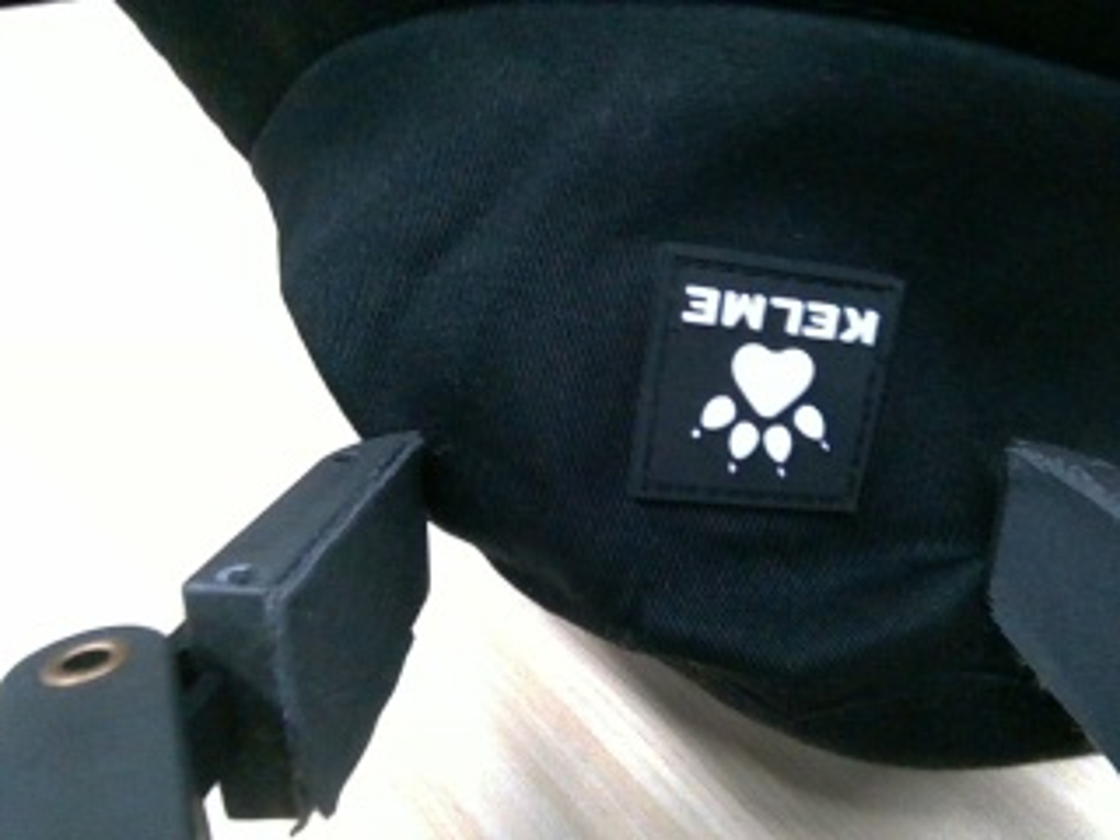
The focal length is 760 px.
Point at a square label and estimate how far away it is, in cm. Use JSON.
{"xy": [768, 372], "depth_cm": 8.2}
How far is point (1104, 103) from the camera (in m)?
0.08
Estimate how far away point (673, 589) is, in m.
0.09
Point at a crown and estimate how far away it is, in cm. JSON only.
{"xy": [873, 229], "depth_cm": 8.1}
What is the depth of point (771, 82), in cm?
7.4
